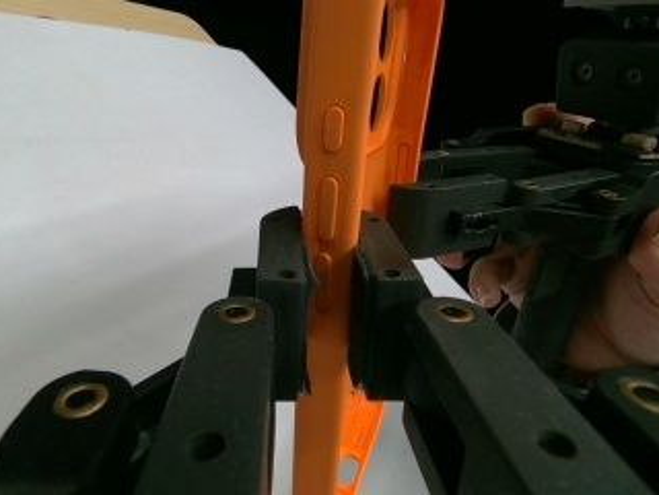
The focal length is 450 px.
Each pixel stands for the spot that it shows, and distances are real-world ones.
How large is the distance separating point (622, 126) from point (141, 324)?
24.9 centimetres

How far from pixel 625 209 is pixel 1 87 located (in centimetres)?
35.1

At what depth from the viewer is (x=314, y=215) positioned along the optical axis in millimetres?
91

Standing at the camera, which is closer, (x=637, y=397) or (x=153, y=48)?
(x=637, y=397)

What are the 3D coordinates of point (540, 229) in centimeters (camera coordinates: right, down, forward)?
(6.8, -0.6, 15.0)

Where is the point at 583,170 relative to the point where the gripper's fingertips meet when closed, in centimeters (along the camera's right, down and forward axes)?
(10.0, -3.7, 7.2)

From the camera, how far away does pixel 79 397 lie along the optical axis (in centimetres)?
5.7

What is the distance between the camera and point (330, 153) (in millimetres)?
85

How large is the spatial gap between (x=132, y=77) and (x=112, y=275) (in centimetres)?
22.3

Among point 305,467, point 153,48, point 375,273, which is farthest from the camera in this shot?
point 153,48

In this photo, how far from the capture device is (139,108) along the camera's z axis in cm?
36.1

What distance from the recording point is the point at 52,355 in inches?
7.80

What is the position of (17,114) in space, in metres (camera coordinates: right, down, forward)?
(-0.203, -0.087, 0.272)

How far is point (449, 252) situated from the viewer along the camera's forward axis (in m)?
0.148

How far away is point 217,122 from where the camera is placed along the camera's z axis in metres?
0.428

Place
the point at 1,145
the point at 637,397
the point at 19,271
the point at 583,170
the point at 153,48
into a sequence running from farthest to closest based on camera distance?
the point at 153,48 → the point at 1,145 → the point at 19,271 → the point at 583,170 → the point at 637,397

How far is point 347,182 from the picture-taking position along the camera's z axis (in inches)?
3.44

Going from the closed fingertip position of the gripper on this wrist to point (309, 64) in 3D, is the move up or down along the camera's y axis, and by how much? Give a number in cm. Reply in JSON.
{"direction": "up", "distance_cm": 3.9}

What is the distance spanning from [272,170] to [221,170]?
0.231ft

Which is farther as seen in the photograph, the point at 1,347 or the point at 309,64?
the point at 1,347

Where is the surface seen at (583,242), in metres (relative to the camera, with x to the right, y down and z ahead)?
(0.080, -0.002, 0.148)

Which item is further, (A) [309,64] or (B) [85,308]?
(B) [85,308]

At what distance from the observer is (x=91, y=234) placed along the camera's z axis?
0.835 ft

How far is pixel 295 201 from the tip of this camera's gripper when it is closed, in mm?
328

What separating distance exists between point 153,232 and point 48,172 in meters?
0.073

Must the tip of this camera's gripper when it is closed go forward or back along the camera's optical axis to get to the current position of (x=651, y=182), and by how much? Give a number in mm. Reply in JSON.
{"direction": "forward", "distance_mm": 54}

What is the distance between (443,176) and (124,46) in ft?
1.202
